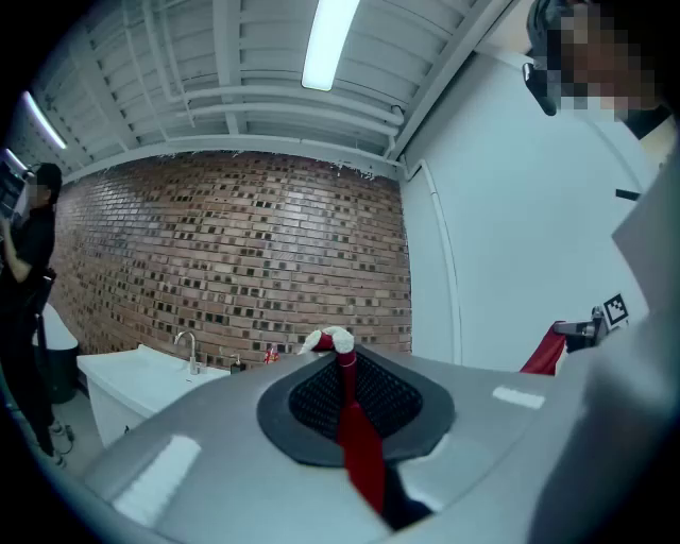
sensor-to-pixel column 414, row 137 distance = 115.7 cm
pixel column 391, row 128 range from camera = 104.4 cm
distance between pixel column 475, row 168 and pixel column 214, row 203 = 165.6 cm
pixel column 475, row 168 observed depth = 62.8 cm
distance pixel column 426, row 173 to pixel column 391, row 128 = 52.9 cm
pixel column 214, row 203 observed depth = 91.3 cm
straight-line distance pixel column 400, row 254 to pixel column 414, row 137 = 113.3 cm
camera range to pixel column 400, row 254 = 118.3 cm
